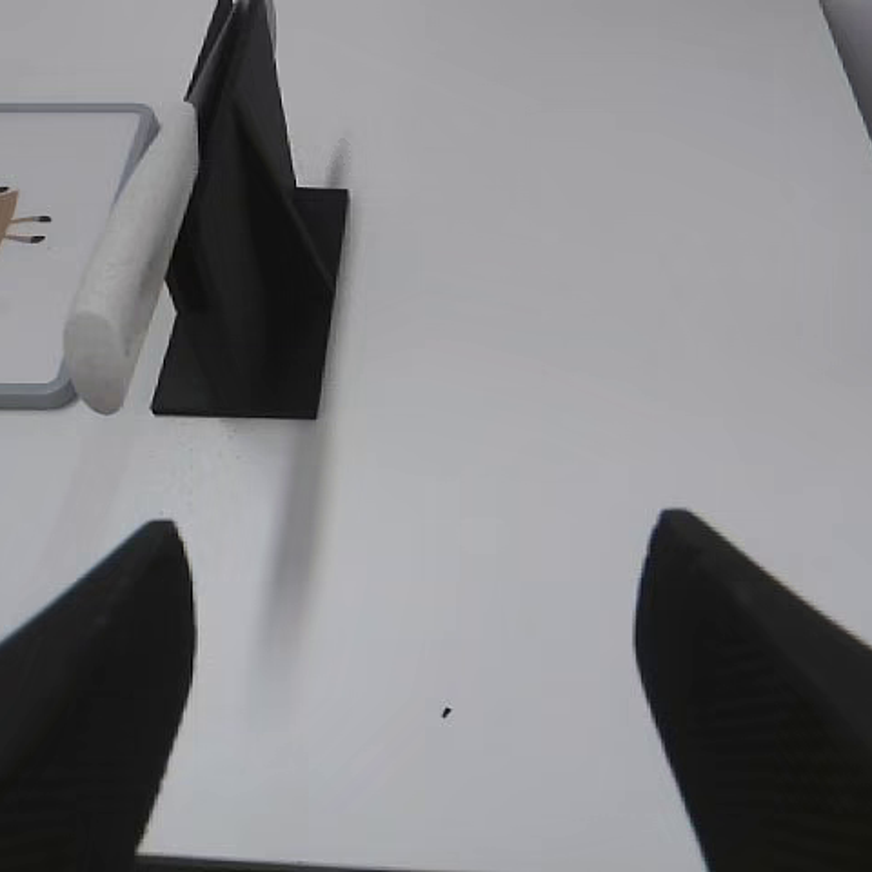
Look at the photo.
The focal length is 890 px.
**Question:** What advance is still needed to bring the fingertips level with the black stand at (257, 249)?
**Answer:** 12.1 inches

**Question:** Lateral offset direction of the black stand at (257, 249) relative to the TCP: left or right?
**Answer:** left

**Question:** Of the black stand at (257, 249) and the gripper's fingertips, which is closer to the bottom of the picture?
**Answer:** the gripper's fingertips

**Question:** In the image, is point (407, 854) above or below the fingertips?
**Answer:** below

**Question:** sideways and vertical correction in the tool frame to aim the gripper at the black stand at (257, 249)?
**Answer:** left by 2.7 inches and down by 1.3 inches

